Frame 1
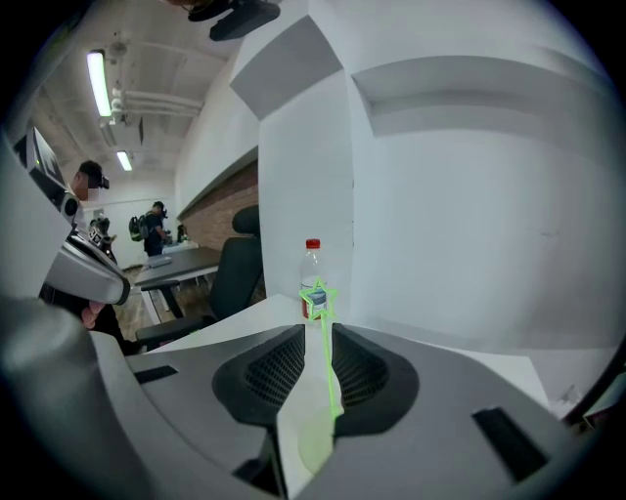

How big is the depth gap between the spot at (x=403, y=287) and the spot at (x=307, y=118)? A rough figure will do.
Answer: 3 inches
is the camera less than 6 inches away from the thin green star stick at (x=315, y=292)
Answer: No
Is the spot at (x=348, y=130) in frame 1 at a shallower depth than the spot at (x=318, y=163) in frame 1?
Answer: Yes
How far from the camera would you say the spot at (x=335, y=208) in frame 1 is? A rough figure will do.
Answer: 14 inches
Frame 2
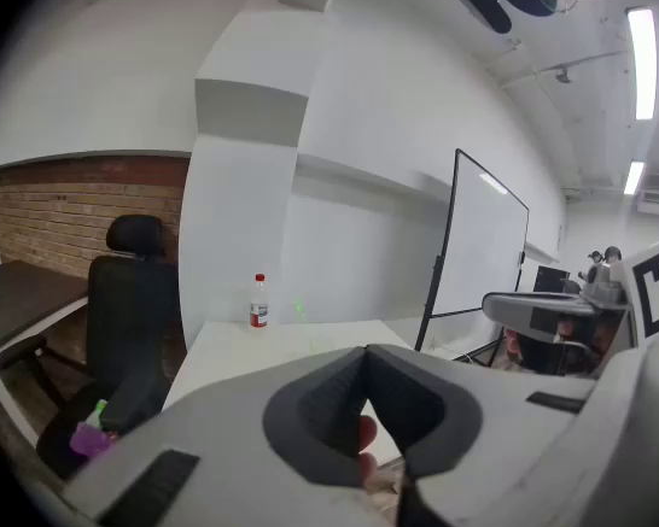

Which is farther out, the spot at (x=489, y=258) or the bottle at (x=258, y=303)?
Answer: The spot at (x=489, y=258)
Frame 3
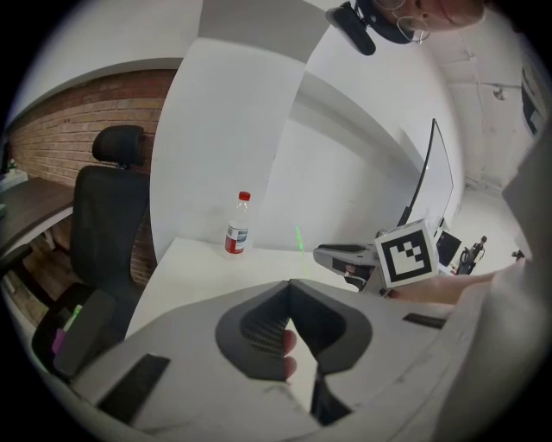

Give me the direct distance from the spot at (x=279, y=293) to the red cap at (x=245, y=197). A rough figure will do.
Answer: 12 inches
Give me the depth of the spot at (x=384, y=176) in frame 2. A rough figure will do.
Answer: 30 inches
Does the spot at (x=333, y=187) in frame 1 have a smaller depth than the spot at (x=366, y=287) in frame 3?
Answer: No
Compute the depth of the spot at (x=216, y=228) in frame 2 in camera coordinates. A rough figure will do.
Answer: 25 inches
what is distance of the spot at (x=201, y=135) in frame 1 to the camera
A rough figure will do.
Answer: 45 inches
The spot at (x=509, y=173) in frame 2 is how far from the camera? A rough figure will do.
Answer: 42 inches
